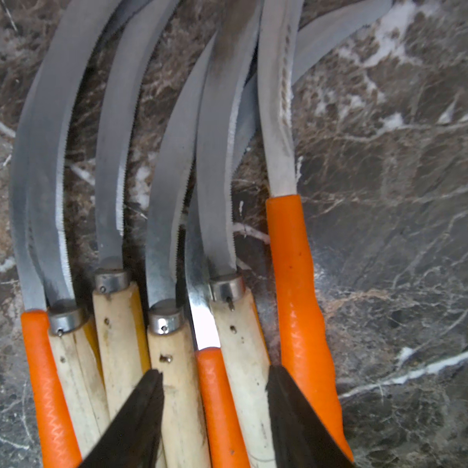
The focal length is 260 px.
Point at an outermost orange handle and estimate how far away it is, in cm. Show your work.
Location: (306, 353)
Edge pixels: (280, 335), (325, 326)
Apparent size = sqrt((325 - 280)^2 + (335 - 326)^2) = 46 px
True size ≈ 2.2 cm
Depth = focal length * true size / apparent size = 260 * 2.2 / 46 = 12.4 cm
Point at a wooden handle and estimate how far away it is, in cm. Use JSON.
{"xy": [241, 337], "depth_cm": 11.7}
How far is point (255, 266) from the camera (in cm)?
13.1
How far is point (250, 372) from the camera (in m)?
0.12
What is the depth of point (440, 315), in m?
0.14
